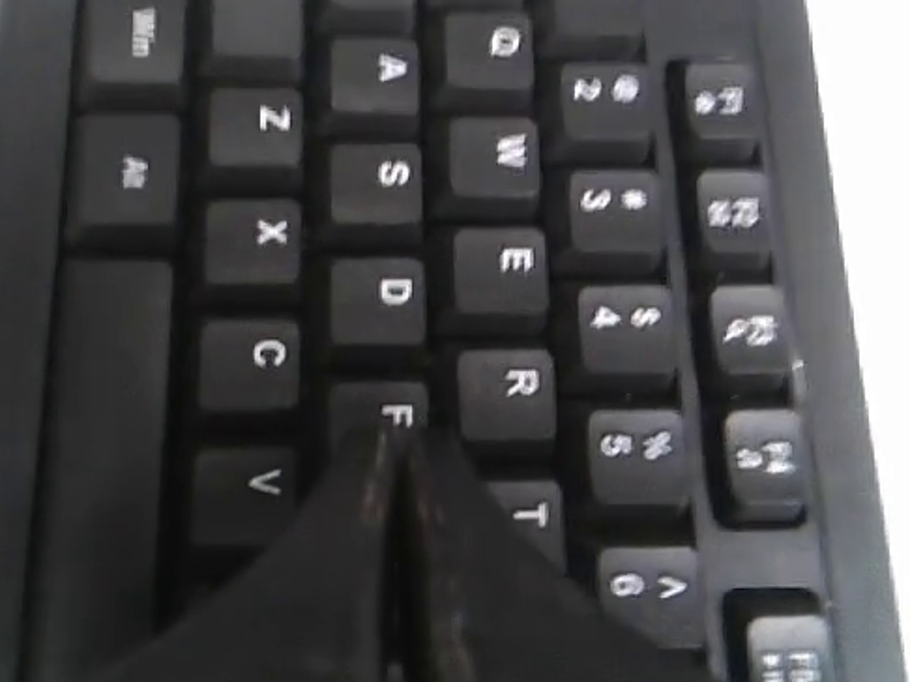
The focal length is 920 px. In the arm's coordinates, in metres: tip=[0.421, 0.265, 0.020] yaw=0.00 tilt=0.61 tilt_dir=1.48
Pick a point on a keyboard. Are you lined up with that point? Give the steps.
Keyboard: at (339, 152)
Going straight down, the gripper lands at: (389, 541)
Offset right in the picture ≈ -0.009 m
Offset up in the picture ≈ 0.059 m
Picture right, in the arm's axes = (cos(yaw), sin(yaw)) = (cos(0.00), sin(0.00)) = (1.000, 0.000)
Picture up, in the arm's axes = (-sin(yaw), cos(yaw)) = (0.000, 1.000)
Move = offset right × picture right + offset up × picture up = -0.009 × (1.000, 0.000) + 0.059 × (0.000, 1.000) = (-0.009, 0.059) m
Goal = tip + move = (0.421, 0.265) + (-0.009, 0.059) = (0.412, 0.324) m
Distance to move = √((-0.009)² + 0.059²) = 0.060 m
Lined up (within 0.02 m)? 0.060 ≥ 0.02, so no
